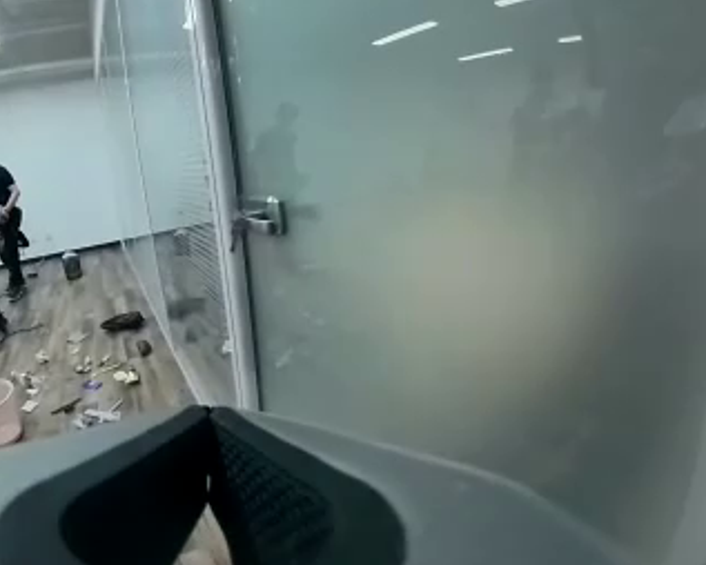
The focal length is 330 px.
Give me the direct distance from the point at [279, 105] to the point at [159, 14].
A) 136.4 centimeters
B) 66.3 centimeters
B
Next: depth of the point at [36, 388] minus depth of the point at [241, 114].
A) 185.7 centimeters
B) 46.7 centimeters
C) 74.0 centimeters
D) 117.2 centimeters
C
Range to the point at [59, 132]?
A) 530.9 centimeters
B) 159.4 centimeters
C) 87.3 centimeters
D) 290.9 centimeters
D
